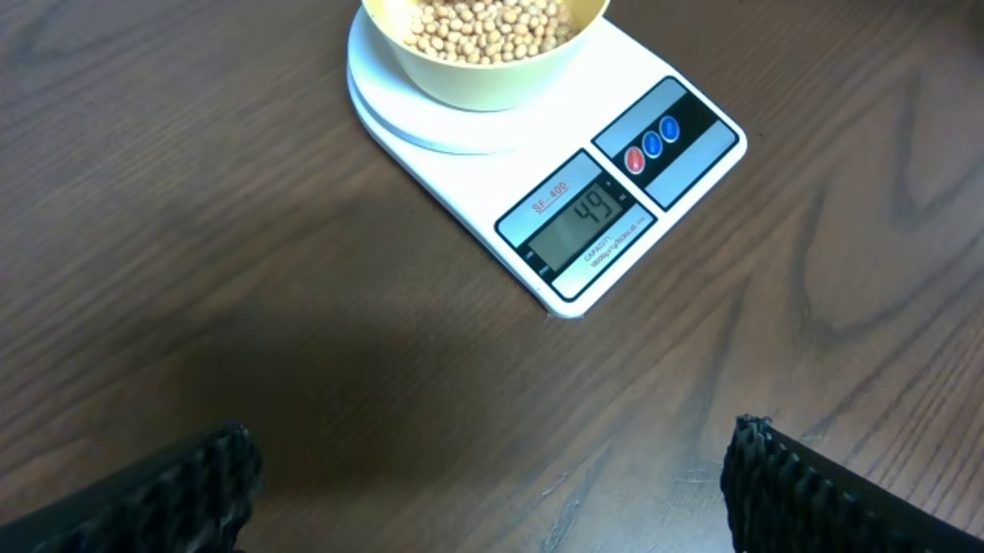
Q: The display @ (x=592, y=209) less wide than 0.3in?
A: No.
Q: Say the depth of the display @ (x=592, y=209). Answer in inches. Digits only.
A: 10.0
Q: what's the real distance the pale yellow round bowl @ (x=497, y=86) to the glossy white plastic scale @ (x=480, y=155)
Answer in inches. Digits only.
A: 1.7
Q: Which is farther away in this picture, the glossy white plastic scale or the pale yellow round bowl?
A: glossy white plastic scale
